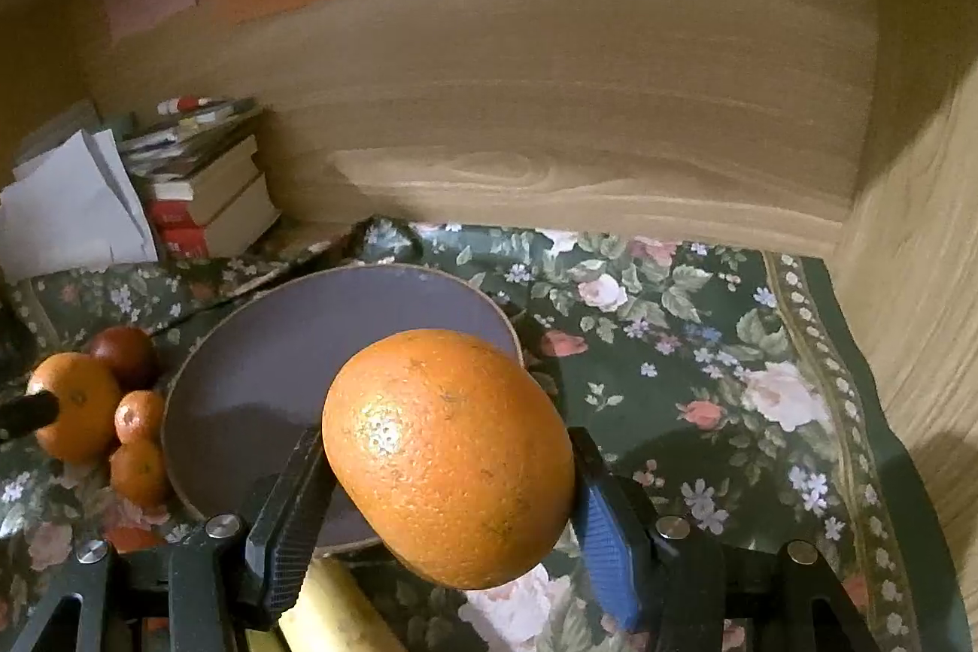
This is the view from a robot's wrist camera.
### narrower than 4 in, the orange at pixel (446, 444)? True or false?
True

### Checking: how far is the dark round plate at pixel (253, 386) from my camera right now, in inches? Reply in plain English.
From the lens, the dark round plate at pixel (253, 386) is about 9.9 in away.

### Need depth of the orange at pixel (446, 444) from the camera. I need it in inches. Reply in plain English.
The camera is separated from the orange at pixel (446, 444) by 3.2 in.

